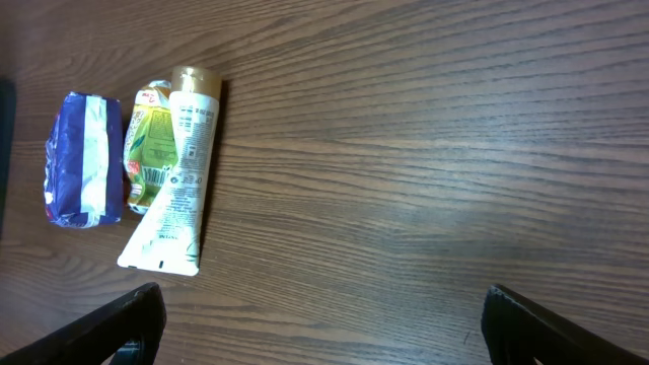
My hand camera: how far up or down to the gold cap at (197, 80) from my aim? Up 28mm
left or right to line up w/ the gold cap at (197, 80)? Left
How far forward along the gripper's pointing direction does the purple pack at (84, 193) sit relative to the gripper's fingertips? Roughly 210mm
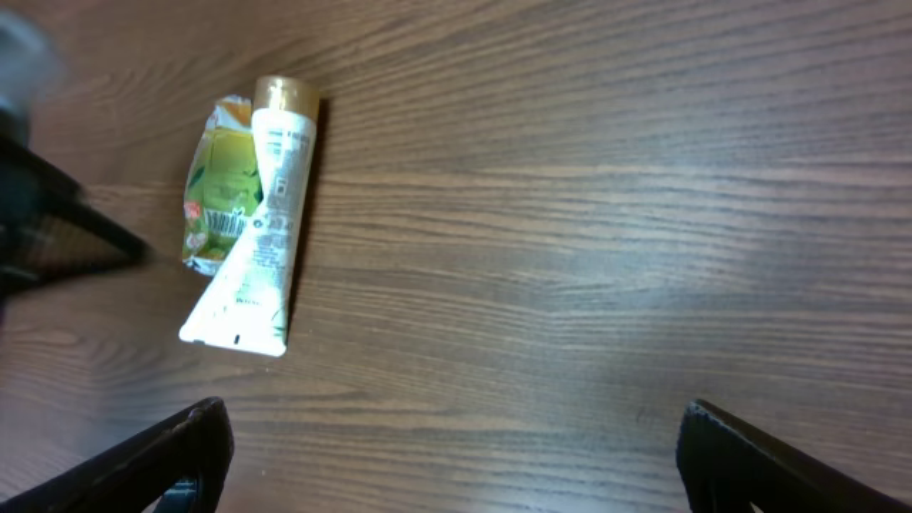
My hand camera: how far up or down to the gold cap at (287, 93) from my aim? Up 38mm
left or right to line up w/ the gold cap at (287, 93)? Left
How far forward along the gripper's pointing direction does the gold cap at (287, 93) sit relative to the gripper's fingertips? Roughly 284mm
